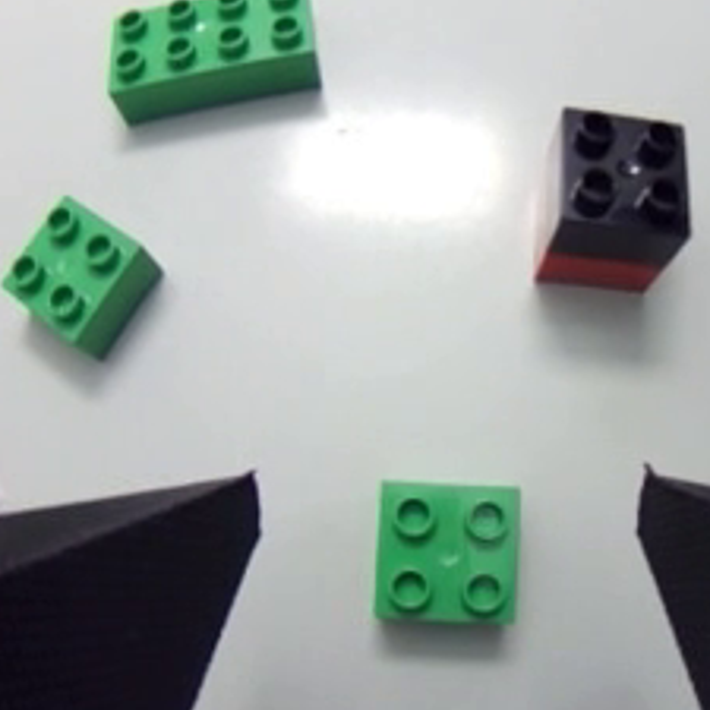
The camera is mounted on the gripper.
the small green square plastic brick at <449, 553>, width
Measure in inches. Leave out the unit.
1.3
